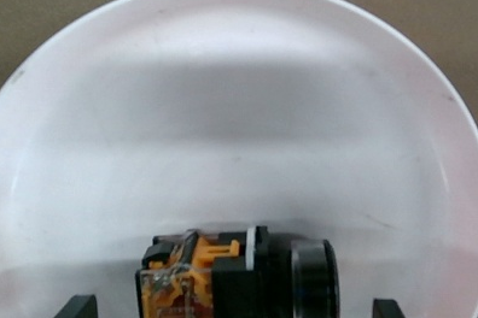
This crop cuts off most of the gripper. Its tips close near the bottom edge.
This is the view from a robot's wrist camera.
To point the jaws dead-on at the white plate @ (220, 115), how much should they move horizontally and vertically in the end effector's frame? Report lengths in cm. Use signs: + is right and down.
(-0.7, -6.8)

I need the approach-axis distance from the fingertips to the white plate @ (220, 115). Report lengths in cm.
1.0

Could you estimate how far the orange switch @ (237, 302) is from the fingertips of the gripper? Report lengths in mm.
12

